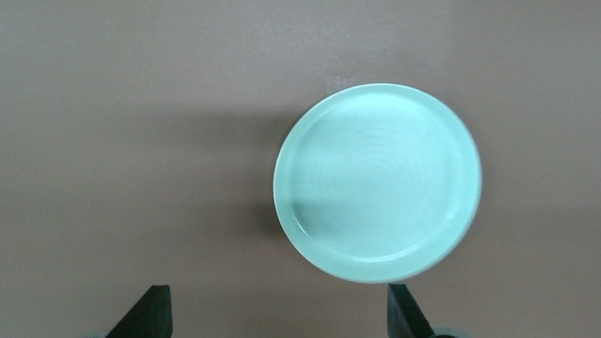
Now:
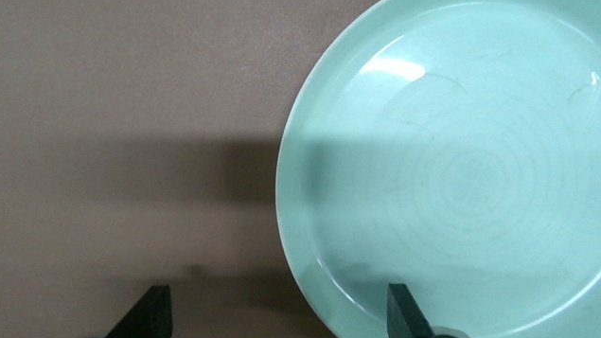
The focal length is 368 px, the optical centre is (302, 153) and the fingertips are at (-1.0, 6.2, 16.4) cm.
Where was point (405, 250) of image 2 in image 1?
[337, 213]
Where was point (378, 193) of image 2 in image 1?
[324, 187]
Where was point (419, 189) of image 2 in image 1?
[345, 185]
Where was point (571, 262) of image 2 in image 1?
[424, 221]
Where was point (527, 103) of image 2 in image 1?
[400, 143]
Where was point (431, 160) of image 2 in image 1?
[351, 171]
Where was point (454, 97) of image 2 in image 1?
[362, 140]
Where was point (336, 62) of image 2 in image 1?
[304, 125]
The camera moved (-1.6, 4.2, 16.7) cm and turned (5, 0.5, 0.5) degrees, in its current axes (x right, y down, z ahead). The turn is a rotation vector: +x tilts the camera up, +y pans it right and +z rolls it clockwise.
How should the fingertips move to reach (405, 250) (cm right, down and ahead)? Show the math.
In image 1: (337, 213)
Lens distortion: small
With the camera's turn undone = (337, 213) rotated by (-5, -0.5, -0.5) degrees = (335, 246)
Disparity in x = 335 - 405 = -70 px
Pixels from centre = 335 - 302 = 33 px
Depth = (focal length · move right - pixels from centre · move ahead) / disparity = (368 · (-1.6) - 33 · 16.7) / (-70) = (-588.8 - 551.1) / (-70) = -1139.9 / (-70) = 16.3 cm
Right of the camera = (x - centre x) · depth / focal length = (405 - 302) · 16.3 / 368 = 4.6 cm
Down from the camera = (y - centre y) · depth / focal length = (250 - 153) · 16.3 / 368 = 4.3 cm
From the fingertips = (right, down, depth) - fingertips = (4.6, 4.3, 16.3) - (-1.0, 6.2, 16.4) = (5.6, -1.9, -0.1) cm
Between the fingers? no
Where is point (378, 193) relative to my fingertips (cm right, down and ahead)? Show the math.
In image 1: (324, 187)
Lens distortion: small
With the camera's turn undone = (324, 187) rotated by (-5, -0.5, -0.5) degrees = (321, 220)
Disparity in x = 321 - 378 = -57 px
Pixels from centre = 321 - 302 = 19 px
Depth = (focal length · move right - pixels from centre · move ahead) / disparity = (368 · (-1.6) - 19 · 16.7) / (-57) = (-588.8 - 317.3) / (-57) = -906.1 / (-57) = 15.9 cm
Right of the camera = (x - centre x) · depth / focal length = (378 - 302) · 15.9 / 368 = 3.3 cm
Down from the camera = (y - centre y) · depth / focal length = (193 - 153) · 15.9 / 368 = 1.7 cm
From the fingertips = (right, down, depth) - fingertips = (3.3, 1.7, 15.9) - (-1.0, 6.2, 16.4) = (4.3, -4.5, -0.5) cm
Between the fingers? no
